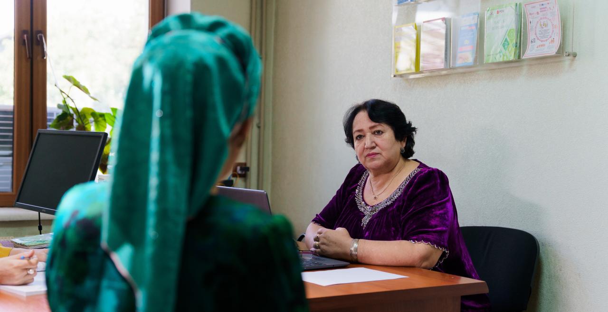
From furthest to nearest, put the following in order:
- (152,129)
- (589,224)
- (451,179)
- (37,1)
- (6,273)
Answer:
(37,1) > (451,179) > (589,224) > (6,273) > (152,129)

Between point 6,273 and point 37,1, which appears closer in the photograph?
point 6,273

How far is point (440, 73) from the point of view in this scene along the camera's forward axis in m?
2.69

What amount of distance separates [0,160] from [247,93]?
3221 millimetres

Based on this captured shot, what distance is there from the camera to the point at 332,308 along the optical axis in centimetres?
146

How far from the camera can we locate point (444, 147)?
2699mm

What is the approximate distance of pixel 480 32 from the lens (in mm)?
2498

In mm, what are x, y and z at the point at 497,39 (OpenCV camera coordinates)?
(803, -485, 2393)

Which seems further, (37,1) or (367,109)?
(37,1)

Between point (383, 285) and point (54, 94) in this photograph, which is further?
point (54, 94)

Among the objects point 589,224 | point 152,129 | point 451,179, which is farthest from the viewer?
point 451,179

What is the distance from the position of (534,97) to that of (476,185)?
1.53 feet

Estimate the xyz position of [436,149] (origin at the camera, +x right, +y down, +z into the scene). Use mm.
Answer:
(631, -33, 2744)

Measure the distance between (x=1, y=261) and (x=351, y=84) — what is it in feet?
7.17

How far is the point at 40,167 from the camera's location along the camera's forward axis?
7.75 ft

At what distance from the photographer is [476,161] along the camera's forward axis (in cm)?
255

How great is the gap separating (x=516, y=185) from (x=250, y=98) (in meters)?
1.91

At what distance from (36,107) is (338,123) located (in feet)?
5.91

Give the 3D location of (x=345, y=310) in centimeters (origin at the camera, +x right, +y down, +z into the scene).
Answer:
(11, 42, 157)

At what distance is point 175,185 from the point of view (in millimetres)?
624

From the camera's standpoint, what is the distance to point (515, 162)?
2.37 meters

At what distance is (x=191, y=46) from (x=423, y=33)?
2228 mm

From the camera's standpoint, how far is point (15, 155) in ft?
11.1
